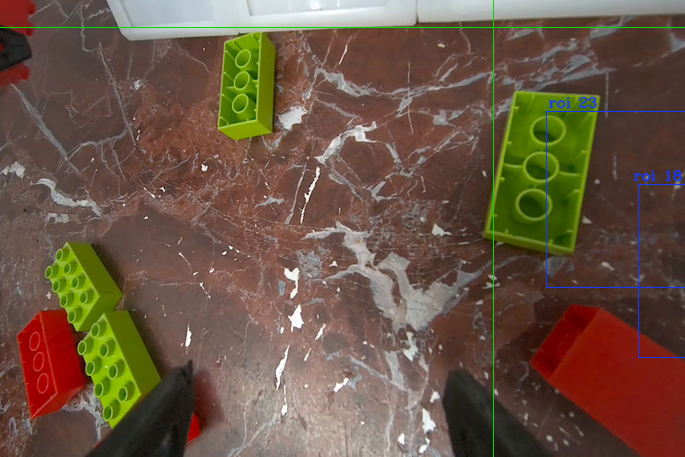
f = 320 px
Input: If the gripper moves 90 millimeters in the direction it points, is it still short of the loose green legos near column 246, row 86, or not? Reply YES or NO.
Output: YES
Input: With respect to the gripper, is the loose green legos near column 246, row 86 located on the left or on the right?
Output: Left
